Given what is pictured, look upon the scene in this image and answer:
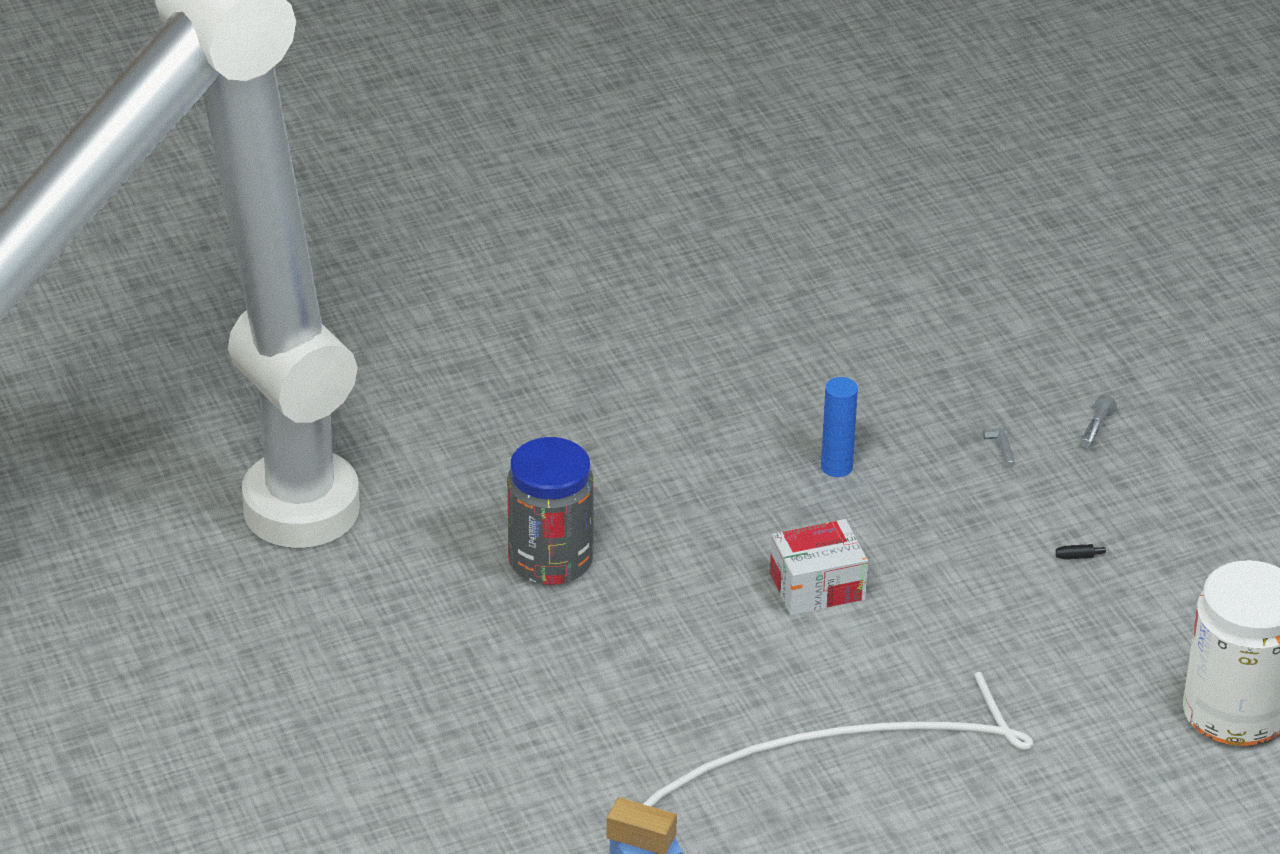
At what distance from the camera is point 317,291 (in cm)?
344.9

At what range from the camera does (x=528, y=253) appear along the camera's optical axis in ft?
11.473

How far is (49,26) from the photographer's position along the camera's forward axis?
148.51 inches

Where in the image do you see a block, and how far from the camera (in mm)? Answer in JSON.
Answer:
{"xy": [641, 826], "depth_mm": 2844}

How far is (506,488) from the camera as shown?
127.67 inches

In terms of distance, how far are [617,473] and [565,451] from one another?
0.156 metres

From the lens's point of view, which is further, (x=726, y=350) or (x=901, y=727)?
(x=726, y=350)

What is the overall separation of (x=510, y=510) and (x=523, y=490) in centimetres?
3.5

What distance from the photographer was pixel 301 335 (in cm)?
305.6

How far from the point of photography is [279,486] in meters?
3.164

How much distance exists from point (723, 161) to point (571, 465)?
60.5cm

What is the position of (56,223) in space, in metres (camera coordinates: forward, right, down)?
(2.813, -0.436, -0.152)

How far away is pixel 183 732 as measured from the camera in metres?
3.011

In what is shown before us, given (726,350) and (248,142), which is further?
(726,350)

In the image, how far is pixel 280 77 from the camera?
370.9 cm

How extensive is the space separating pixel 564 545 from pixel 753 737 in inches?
9.35

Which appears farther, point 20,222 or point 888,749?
point 888,749

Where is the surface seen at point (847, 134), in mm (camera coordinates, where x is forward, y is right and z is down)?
(3648, 201, -284)
